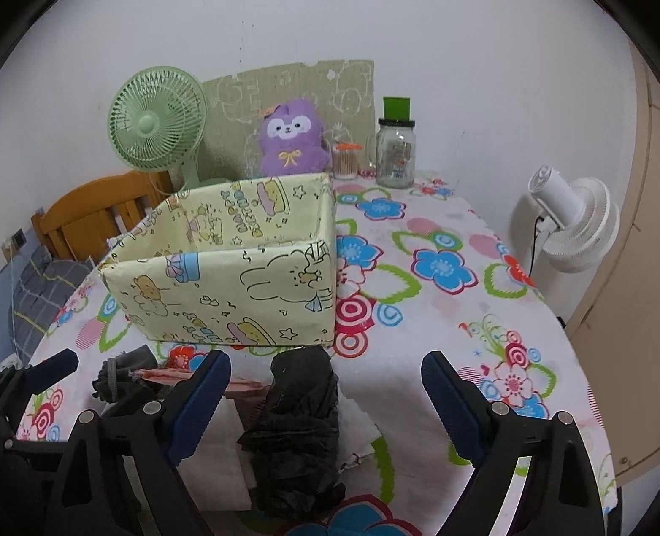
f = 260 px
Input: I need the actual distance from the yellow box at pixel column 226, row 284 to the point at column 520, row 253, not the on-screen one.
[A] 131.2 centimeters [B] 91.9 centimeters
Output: [B]
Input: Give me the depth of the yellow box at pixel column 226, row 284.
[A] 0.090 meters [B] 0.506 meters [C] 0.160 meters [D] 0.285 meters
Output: [C]
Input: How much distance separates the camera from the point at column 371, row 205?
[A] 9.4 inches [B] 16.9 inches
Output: [B]
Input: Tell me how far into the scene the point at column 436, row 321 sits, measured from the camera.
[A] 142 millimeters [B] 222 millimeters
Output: [B]
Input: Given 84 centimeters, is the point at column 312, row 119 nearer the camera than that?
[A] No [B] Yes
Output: [B]
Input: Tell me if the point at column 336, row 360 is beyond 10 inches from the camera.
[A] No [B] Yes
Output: [A]
